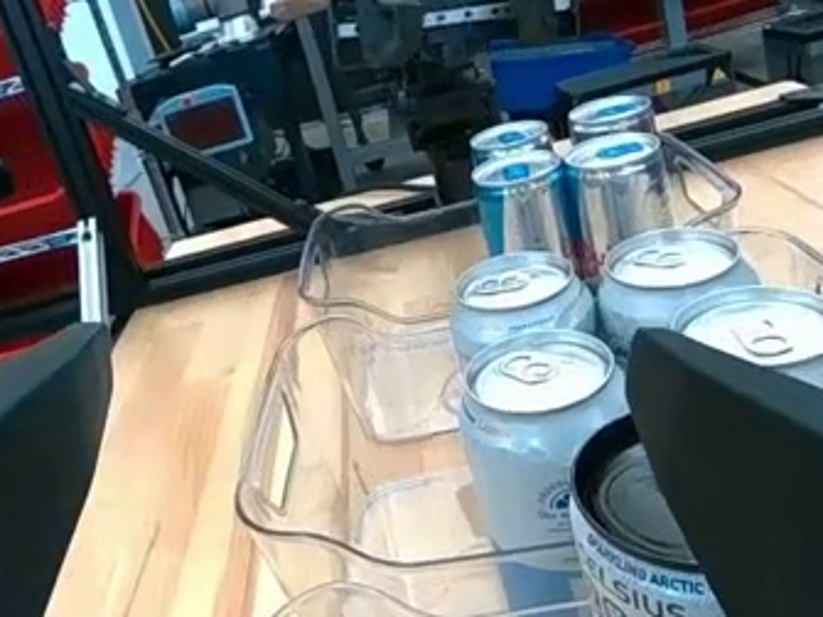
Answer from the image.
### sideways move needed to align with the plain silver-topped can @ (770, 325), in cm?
15.8 cm to the right

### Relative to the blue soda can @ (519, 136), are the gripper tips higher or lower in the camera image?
lower

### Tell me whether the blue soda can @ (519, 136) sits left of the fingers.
no

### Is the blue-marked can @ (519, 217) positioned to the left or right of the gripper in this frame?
right

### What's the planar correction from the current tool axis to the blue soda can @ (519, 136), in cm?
13.5 cm to the right / 8.2 cm down

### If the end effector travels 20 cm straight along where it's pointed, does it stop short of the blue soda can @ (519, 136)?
yes

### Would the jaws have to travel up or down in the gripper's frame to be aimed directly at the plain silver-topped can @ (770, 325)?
down

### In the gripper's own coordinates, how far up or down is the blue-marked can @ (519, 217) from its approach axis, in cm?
10.9 cm down

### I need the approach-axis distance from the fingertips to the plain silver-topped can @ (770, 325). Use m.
0.154 m

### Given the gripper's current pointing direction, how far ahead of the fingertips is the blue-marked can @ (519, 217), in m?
0.334 m

